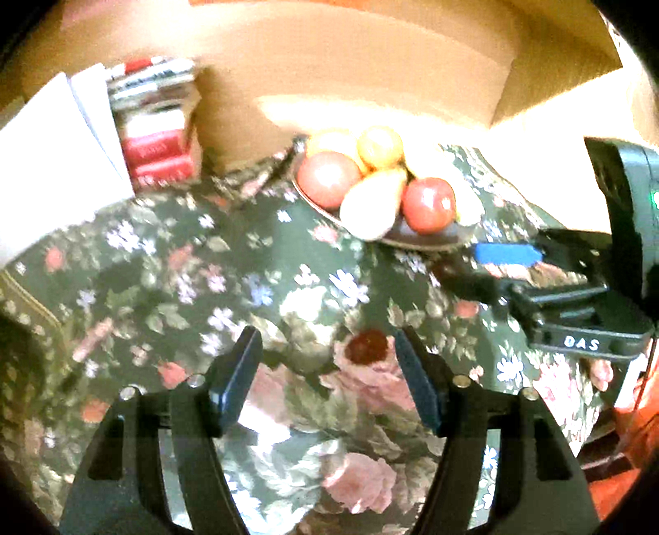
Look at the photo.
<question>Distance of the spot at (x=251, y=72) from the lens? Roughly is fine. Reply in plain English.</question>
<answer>223 millimeters from the camera.</answer>
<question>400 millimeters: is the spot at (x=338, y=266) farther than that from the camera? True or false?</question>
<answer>False</answer>
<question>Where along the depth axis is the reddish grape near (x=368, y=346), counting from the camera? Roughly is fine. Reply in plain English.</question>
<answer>Roughly 147 millimeters from the viewpoint.</answer>
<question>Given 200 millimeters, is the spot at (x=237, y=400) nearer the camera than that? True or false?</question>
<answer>True</answer>
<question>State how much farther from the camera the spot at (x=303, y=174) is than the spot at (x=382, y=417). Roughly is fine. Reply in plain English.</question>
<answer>About 63 millimeters further away.</answer>
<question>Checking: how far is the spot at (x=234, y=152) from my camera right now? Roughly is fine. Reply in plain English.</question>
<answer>The camera is 294 millimeters from the spot at (x=234, y=152).</answer>
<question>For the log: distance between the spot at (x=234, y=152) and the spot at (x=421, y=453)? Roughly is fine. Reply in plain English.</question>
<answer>The distance is about 361 millimeters.</answer>
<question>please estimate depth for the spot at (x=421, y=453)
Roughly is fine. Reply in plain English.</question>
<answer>Its depth is about 100 millimeters.</answer>
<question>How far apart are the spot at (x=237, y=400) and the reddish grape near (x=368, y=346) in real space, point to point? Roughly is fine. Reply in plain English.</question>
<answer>Looks like 92 millimeters.</answer>
